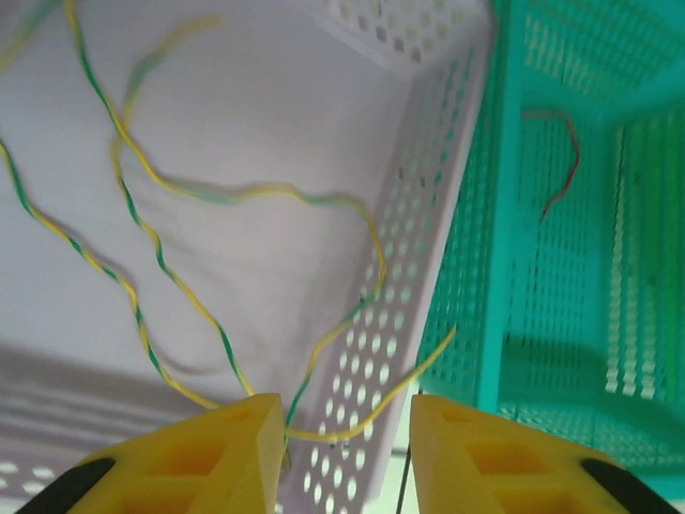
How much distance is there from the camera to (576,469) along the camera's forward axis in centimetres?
6.2

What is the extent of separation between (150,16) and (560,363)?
406mm

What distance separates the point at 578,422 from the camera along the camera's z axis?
1.086ft

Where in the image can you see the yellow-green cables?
(268,192)

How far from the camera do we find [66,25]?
23.2 cm

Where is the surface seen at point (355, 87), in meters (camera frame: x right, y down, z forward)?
(0.011, -0.125, 0.307)

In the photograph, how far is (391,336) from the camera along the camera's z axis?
233 millimetres

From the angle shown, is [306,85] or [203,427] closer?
[203,427]

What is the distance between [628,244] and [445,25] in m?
0.261

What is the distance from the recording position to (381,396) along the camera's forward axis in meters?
0.220

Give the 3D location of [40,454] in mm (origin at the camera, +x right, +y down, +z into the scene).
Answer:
(-153, 99, 213)

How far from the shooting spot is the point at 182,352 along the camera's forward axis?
0.245m

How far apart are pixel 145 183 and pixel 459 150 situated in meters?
0.182

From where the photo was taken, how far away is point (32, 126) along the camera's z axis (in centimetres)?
22.2

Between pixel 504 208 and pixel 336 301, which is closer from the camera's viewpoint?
pixel 504 208

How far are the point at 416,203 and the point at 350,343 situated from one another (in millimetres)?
97

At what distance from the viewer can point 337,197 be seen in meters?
0.294
